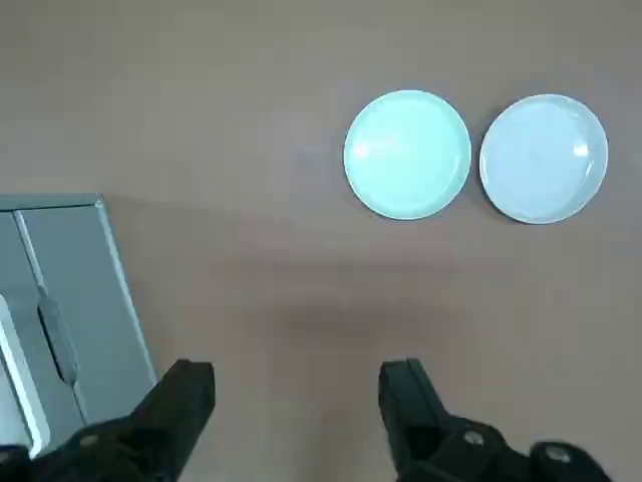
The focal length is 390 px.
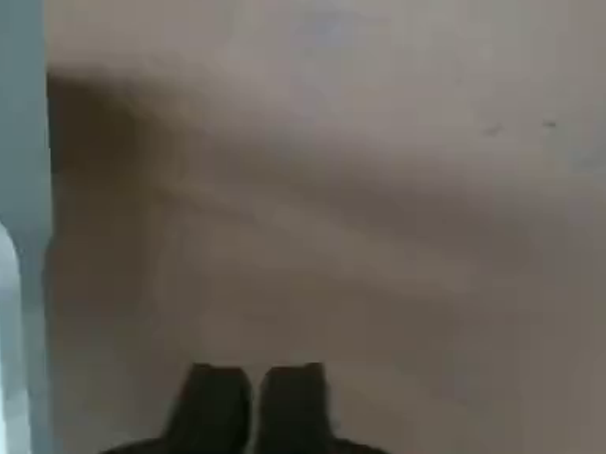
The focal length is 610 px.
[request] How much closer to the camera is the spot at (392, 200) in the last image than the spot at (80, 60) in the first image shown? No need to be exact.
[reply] 0.17m
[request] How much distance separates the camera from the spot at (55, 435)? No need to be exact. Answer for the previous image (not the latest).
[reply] 0.42m
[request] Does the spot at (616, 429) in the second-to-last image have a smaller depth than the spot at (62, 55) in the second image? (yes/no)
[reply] no
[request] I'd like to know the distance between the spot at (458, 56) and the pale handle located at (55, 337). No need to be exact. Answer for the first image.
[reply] 0.64m
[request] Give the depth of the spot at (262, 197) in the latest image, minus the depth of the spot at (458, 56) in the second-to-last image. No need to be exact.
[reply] -0.15m
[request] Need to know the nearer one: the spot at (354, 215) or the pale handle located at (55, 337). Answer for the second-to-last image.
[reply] the pale handle located at (55, 337)
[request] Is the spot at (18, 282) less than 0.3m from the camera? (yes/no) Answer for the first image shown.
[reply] no
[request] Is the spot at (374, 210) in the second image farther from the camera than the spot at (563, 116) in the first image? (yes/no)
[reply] no
